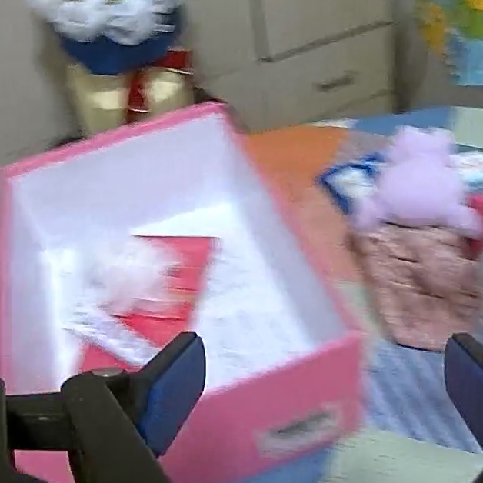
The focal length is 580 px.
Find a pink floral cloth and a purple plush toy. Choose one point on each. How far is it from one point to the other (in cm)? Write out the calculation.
Pink floral cloth: pixel (421, 278), depth ≈ 43.4 cm
Purple plush toy: pixel (421, 188), depth ≈ 46.2 cm
Offset in the image plane ≈ 7.0 cm
Depth offset = 46.2 − 43.4 = 2.8 cm
Distance = √(offset in the image plane² + depth offset²) = √(7.0² + 2.8²) = 7.5 cm
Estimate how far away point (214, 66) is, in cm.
115.4
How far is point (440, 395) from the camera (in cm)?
38.5
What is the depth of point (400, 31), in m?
1.365
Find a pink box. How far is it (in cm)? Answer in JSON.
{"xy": [263, 341], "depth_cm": 42.8}
